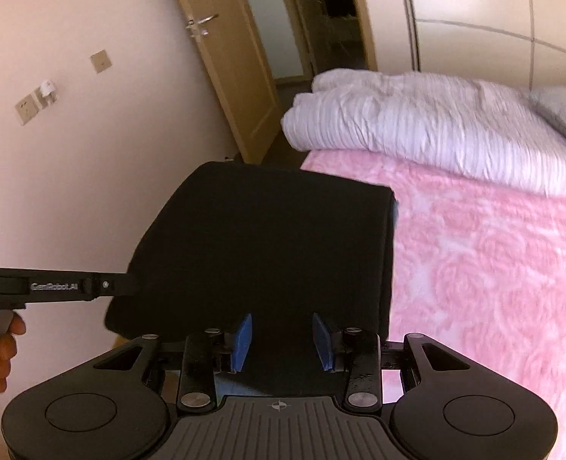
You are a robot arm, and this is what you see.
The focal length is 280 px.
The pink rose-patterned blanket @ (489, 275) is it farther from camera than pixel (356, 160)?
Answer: no
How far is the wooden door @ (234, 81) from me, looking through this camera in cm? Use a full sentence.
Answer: The photo places the wooden door @ (234, 81) at a depth of 148.7 centimeters.
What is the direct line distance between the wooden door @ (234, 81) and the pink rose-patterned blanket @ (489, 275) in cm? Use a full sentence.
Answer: distance from the wooden door @ (234, 81) to the pink rose-patterned blanket @ (489, 275) is roughly 156.7 centimeters
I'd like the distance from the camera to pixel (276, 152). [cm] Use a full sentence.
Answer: Relative to the camera, pixel (276, 152) sits at a depth of 185.1 centimeters.
